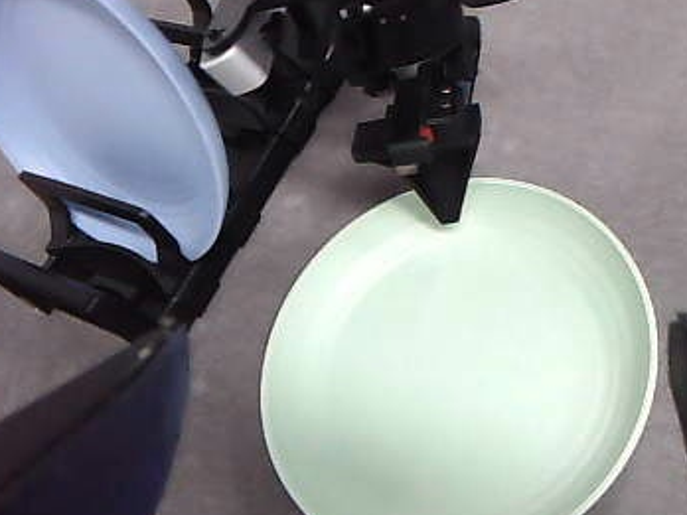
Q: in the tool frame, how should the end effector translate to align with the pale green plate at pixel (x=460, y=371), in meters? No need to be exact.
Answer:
right: 0.02, then down: 0.19
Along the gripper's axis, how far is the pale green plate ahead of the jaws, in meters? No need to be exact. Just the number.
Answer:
0.28
